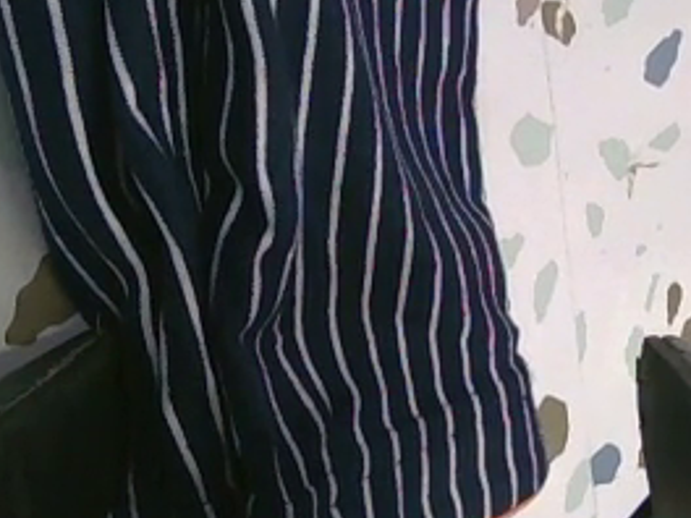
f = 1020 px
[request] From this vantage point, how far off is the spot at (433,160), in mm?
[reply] Roughly 178 millimeters from the viewpoint.
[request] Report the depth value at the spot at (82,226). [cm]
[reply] Looks like 13.7 centimeters.
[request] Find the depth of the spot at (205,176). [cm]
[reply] I'd estimate 14.0 centimeters.
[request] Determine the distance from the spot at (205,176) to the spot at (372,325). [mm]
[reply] The distance is about 39 millimeters.
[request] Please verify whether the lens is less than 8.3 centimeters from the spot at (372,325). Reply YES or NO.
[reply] NO
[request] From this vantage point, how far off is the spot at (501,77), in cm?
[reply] It's roughly 20.9 centimeters from the lens.
